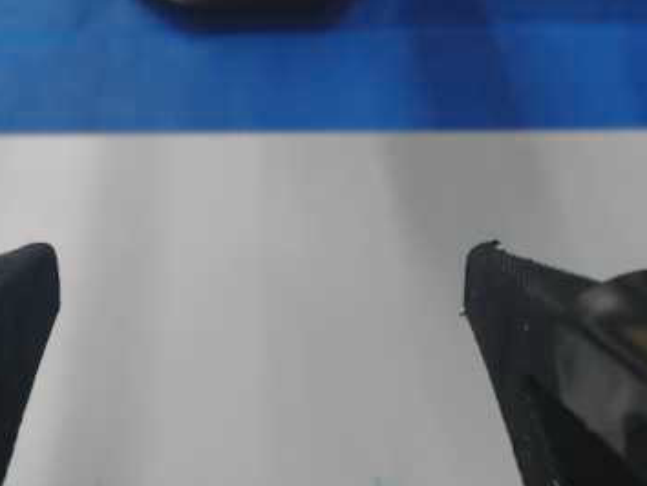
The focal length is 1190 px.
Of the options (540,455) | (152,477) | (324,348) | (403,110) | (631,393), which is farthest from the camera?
(403,110)

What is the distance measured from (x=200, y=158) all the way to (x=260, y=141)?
3.0 centimetres

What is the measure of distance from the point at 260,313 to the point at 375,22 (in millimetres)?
390

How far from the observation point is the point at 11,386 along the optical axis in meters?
0.134

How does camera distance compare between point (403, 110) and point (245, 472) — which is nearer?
point (245, 472)

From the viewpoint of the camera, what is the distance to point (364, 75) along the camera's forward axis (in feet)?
2.464

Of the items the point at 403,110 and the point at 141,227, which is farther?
the point at 403,110

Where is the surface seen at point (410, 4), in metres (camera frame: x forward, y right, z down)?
(0.823, 0.059, -0.164)

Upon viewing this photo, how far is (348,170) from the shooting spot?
535mm

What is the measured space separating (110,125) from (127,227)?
8.39 inches

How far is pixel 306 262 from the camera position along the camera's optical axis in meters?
0.484

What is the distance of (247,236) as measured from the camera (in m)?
0.496

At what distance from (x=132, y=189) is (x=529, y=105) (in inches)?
11.95

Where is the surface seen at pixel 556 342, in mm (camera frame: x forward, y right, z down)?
(124, 24, 10)

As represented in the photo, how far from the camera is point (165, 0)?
0.816m

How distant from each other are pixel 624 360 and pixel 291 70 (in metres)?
0.657

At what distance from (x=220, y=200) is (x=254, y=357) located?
0.320 ft

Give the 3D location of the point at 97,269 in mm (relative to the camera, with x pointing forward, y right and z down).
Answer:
(477, -91, 11)

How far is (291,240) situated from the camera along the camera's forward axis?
0.495 metres

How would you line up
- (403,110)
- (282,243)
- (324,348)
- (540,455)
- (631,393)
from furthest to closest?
(403,110) > (282,243) > (324,348) > (540,455) > (631,393)

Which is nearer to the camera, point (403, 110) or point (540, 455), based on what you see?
point (540, 455)

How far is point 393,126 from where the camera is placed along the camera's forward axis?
70.7 cm

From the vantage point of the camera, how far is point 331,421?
0.419 metres
